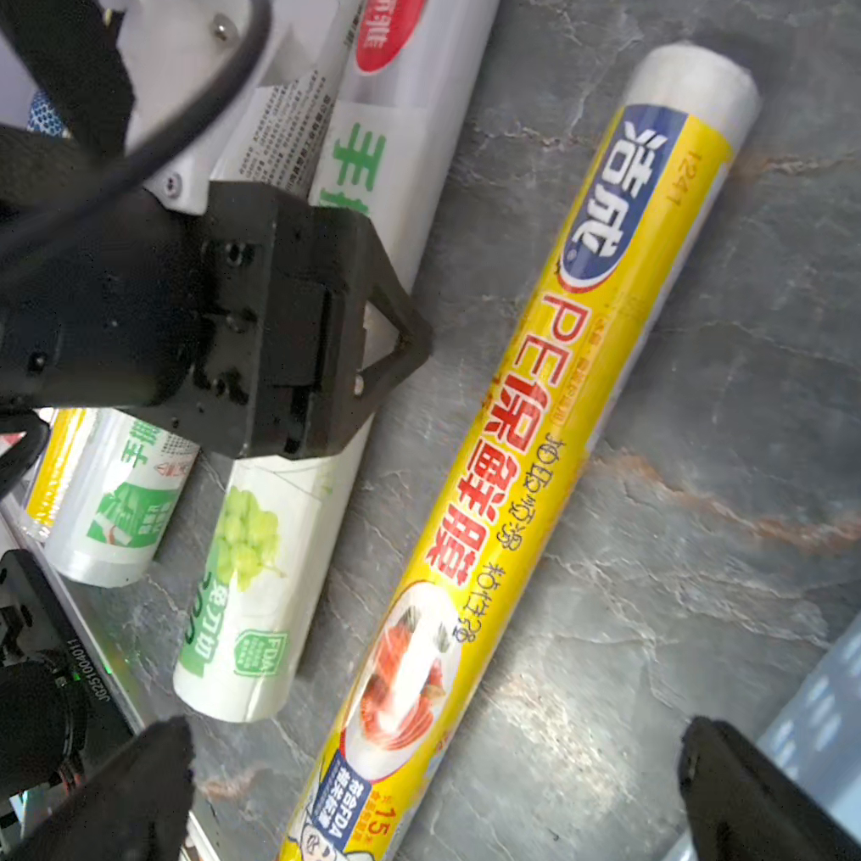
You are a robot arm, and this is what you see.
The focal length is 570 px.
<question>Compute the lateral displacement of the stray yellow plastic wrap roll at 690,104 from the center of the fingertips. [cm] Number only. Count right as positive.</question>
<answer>7.3</answer>
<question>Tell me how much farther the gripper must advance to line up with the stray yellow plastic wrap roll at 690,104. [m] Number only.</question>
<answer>0.123</answer>
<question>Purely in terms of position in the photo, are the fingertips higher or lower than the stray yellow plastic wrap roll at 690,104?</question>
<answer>lower</answer>
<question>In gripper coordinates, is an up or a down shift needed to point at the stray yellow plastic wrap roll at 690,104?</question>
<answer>up</answer>
